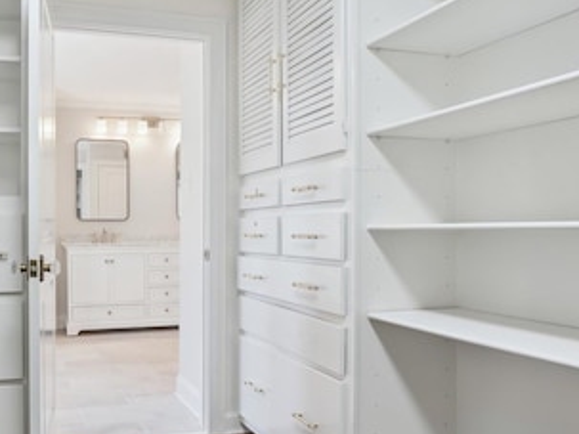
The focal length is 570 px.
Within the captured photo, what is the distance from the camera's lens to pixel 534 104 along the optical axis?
1625 mm

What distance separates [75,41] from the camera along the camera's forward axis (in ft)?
12.9

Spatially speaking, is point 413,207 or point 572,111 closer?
point 572,111

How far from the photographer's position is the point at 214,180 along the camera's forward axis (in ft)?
9.55

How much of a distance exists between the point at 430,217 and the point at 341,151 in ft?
1.28

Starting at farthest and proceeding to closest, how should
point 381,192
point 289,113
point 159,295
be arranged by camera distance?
point 159,295, point 289,113, point 381,192

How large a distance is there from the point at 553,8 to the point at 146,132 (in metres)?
4.85

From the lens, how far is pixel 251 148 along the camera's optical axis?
2805mm

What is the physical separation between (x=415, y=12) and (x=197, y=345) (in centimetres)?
199

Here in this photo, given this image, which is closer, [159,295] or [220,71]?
[220,71]

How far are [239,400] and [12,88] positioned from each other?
1885mm

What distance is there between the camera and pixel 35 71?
1759 mm

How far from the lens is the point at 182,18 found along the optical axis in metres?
2.83

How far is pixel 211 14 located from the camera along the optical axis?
9.58 ft

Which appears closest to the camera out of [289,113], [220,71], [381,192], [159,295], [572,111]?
[572,111]

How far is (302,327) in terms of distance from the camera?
231 centimetres

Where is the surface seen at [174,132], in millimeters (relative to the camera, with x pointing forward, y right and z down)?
(6191, -1289, -935)

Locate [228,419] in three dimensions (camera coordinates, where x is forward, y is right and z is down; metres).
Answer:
(2.90, -0.33, 1.04)

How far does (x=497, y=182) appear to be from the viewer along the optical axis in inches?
80.0

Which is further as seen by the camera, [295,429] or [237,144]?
[237,144]

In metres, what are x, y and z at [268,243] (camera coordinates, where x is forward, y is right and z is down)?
(2.59, -0.11, 0.12)

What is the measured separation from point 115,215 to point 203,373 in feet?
11.1

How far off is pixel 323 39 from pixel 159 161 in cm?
422
